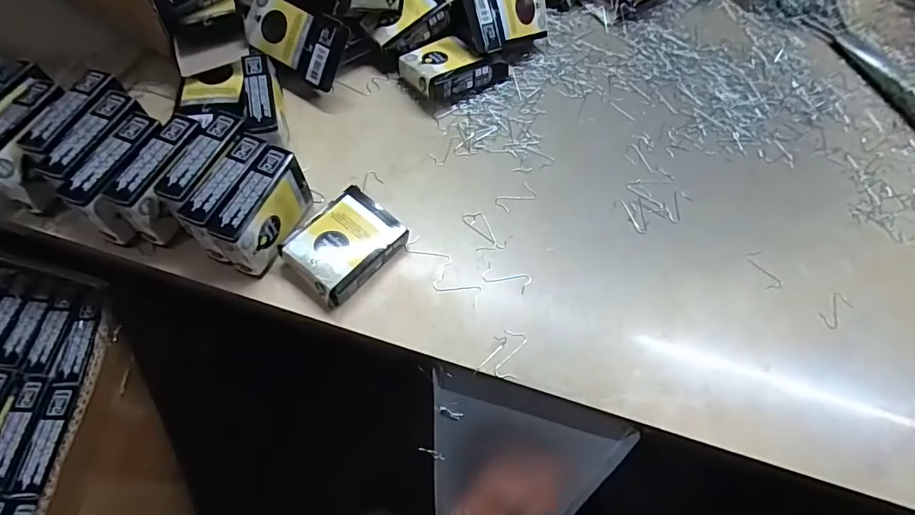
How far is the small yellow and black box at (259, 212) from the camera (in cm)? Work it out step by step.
Endpoints: (294, 155), (225, 256)
Real size ~ 8.3 cm
Apparent size = sqrt((294 - 225)**2 + (256 - 155)**2) = 122 px
Focal length ~ 460 px
Depth = focal length * real size / apparent size = 460 * 8.3 / 122 = 31.3 cm
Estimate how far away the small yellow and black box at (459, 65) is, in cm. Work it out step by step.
Endpoints: (415, 90), (498, 55)
Real size ~ 8.1 cm
Apparent size = sqrt((498 - 415)**2 + (90 - 55)**2) = 90 px
Depth = focal length * real size / apparent size = 460 * 8.1 / 90 = 41.4 cm
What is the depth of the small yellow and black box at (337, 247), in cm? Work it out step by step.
Endpoints: (304, 281), (382, 207)
Real size ~ 7.7 cm
Apparent size = sqrt((382 - 304)**2 + (281 - 207)**2) = 108 px
Depth = focal length * real size / apparent size = 460 * 7.7 / 108 = 32.8 cm
